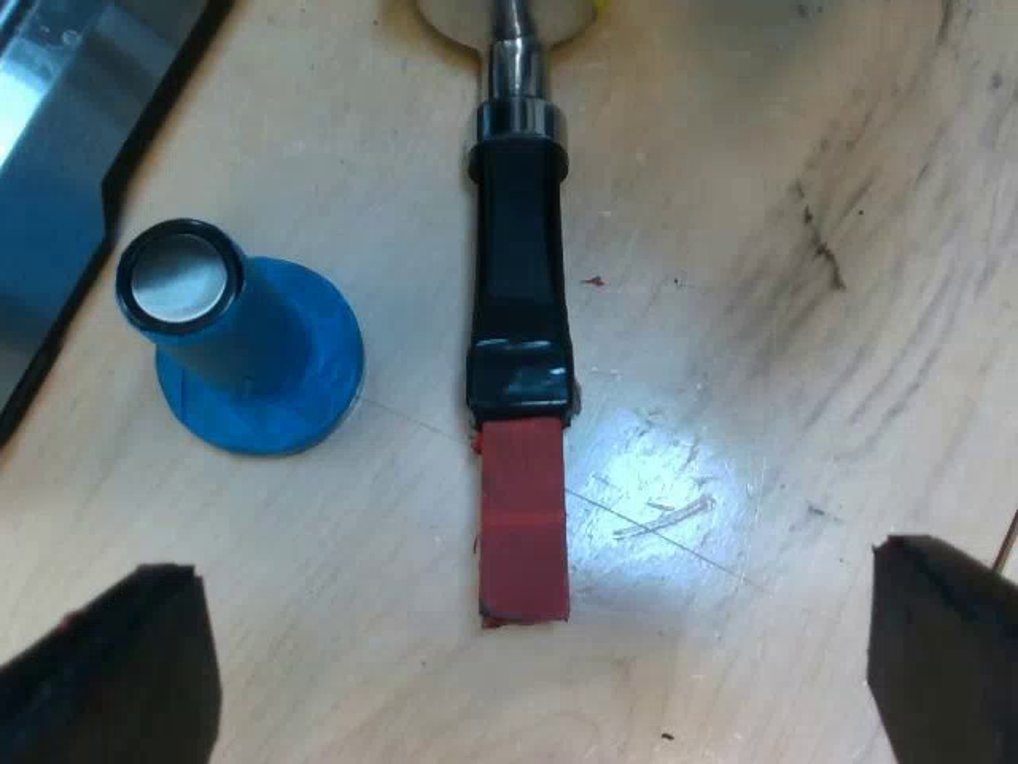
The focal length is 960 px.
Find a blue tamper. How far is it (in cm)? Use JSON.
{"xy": [237, 343], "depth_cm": 19.9}
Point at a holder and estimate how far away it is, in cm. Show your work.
Position in the image: (517, 272)
Edges: (473, 314), (567, 309)
Span in the image = √((567 − 473)² + (314 − 309)²) = 94 px
True span ≈ 2.3 cm
Distance from the camera = focal length × true span ÷ span in the image = 960 × 2.3 ÷ 94 = 23.5 cm
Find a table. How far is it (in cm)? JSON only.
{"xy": [796, 319], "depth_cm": 25.6}
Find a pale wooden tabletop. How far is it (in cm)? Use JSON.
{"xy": [796, 398], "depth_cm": 25.3}
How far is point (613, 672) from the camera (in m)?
0.240
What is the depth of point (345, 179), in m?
0.263
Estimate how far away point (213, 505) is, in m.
0.247
